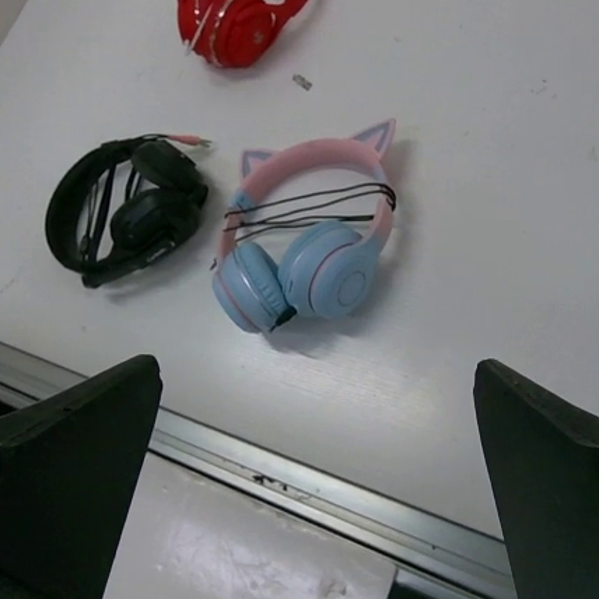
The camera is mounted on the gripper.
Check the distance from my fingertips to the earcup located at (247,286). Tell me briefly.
About 0.325 metres straight-line.
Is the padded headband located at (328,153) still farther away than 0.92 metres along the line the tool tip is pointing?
no
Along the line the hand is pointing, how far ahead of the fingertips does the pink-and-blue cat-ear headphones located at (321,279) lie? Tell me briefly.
Around 0.220 metres forward.
